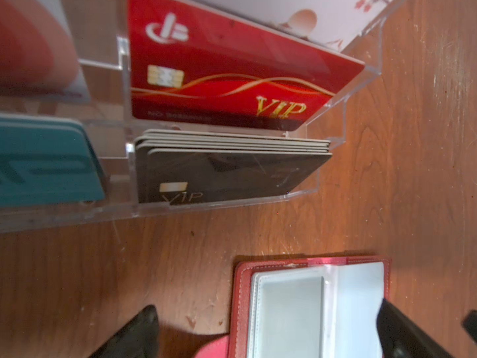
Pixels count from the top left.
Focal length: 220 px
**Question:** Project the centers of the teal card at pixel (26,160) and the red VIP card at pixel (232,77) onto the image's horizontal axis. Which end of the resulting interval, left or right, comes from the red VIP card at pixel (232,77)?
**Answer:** Right

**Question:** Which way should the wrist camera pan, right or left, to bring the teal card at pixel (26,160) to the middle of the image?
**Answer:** Left

